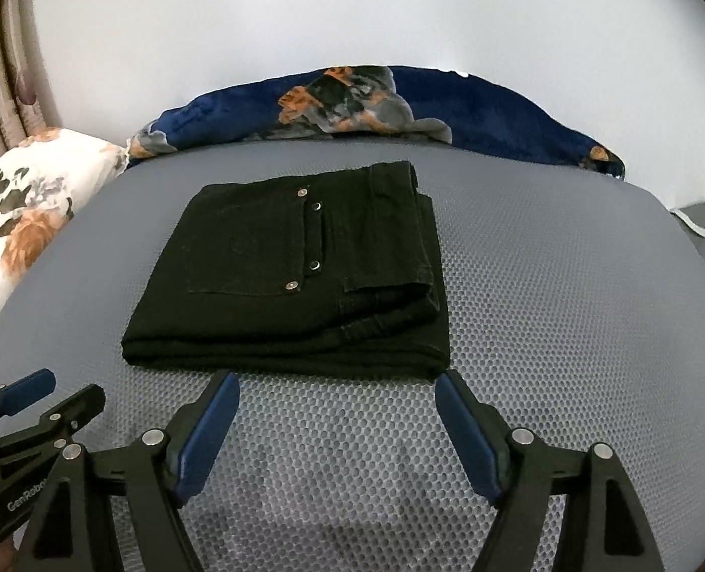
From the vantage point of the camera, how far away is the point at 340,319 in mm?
201

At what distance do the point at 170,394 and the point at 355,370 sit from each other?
142 millimetres

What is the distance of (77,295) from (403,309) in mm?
383

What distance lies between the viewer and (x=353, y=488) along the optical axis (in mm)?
157

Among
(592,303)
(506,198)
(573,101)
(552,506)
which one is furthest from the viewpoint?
(573,101)

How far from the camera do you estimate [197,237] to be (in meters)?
0.28

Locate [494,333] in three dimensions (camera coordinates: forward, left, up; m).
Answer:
(0.224, -0.111, -0.037)

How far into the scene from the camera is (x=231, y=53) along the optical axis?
46.4 centimetres

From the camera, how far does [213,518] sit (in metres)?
0.14

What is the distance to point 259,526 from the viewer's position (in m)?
0.14

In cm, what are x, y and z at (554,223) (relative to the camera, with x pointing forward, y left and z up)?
(32.1, -25.0, 7.8)

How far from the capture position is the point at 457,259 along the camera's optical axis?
0.919 feet

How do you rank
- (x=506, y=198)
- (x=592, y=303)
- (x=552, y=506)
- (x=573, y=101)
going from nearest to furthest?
(x=552, y=506) < (x=592, y=303) < (x=506, y=198) < (x=573, y=101)

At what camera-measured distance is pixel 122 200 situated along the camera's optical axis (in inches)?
16.83

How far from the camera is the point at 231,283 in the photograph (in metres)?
0.24

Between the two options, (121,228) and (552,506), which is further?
(121,228)

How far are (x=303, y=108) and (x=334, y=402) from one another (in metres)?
0.46

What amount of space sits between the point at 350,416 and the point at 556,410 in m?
0.15

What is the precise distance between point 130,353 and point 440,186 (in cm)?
38.6

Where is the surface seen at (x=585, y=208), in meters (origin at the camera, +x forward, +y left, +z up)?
(0.347, -0.339, 0.113)

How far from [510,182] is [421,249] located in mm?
266

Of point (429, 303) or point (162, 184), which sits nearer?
point (429, 303)
